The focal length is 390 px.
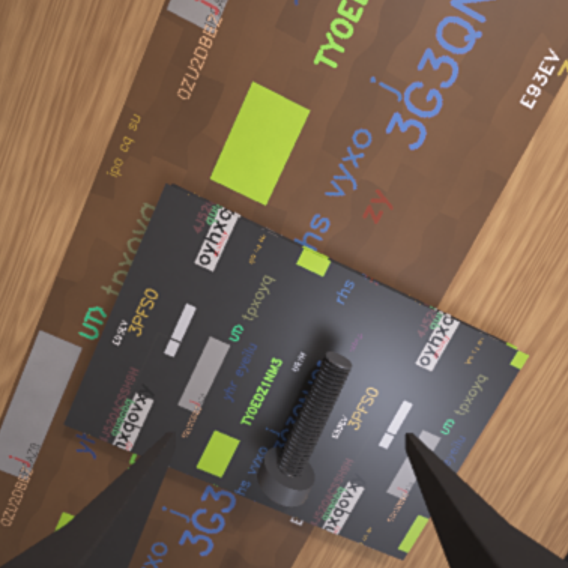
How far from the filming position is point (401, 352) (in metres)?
0.226

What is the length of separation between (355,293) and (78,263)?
15.7cm

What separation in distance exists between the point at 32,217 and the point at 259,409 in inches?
6.61

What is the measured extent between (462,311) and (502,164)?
8.8 cm

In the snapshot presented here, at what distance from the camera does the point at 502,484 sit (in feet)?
0.866

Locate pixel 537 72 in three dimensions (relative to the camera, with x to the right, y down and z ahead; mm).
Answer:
(136, -114, 197)

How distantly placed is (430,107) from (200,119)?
124 mm

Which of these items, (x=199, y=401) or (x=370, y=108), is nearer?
(x=370, y=108)

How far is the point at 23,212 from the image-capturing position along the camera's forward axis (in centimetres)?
22.1

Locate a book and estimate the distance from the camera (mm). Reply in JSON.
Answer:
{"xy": [253, 355], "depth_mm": 227}

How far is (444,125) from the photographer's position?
0.205 m

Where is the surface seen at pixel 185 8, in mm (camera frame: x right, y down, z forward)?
(-51, -142, 191)

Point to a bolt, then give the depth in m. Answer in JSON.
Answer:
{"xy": [289, 466], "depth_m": 0.220}

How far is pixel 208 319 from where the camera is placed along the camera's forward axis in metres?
0.222

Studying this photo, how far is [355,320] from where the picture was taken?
22.1 cm

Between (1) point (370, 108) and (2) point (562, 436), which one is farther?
(2) point (562, 436)

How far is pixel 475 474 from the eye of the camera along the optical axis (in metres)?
0.262

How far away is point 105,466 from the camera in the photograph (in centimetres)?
26.1
